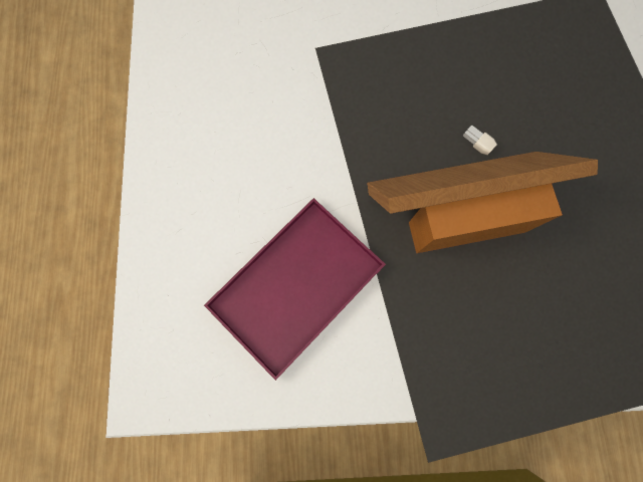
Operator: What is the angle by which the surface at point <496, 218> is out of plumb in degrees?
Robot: 90°
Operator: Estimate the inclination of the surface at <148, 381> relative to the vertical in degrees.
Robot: 90°
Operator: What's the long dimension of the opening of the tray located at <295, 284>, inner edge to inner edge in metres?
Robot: 0.141 m
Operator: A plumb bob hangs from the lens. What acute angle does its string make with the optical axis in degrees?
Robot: 13°
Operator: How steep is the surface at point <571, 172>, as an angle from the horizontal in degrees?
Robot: 30°
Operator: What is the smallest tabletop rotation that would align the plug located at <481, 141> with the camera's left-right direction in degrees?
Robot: 42°
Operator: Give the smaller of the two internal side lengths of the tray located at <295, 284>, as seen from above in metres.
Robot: 0.091 m
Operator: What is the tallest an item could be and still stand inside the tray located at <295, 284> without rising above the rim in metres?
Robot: 0.010 m
